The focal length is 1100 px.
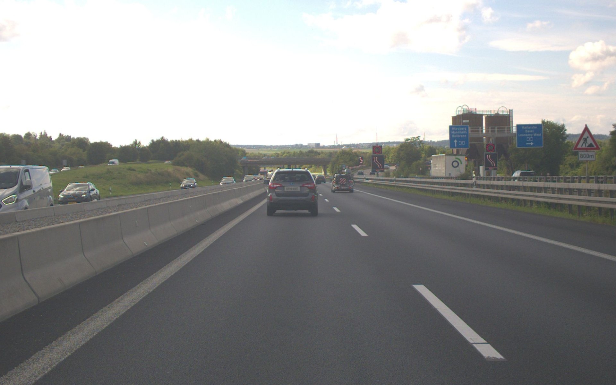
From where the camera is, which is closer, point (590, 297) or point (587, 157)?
point (590, 297)

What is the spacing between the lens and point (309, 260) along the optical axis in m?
19.3

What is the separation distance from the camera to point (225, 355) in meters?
9.16

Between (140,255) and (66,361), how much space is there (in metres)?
10.5

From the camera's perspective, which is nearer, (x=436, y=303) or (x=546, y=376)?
(x=546, y=376)

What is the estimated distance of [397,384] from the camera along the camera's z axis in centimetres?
791

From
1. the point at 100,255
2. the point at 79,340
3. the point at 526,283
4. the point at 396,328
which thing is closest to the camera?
the point at 79,340

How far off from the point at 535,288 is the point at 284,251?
7627 millimetres

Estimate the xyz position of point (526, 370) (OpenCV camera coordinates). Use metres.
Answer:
(1.71, 1.40, 8.52)

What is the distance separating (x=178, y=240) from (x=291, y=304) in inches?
469

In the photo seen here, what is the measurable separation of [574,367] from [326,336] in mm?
2612

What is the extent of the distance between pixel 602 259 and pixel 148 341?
11.2 metres

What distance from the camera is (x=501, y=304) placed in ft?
42.1

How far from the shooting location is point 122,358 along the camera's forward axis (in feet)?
29.8

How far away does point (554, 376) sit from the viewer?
829cm

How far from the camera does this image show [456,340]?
10.1 m

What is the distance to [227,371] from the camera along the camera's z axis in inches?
339

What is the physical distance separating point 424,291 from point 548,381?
20.1ft

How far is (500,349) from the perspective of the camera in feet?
31.4

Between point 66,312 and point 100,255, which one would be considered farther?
point 100,255

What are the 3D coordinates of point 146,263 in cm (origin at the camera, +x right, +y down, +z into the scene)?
(-265, 124, 1829)

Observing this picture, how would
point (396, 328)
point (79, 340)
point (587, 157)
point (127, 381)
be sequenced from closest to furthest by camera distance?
1. point (127, 381)
2. point (79, 340)
3. point (396, 328)
4. point (587, 157)

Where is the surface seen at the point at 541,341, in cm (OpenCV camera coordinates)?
(214, 138, 999)
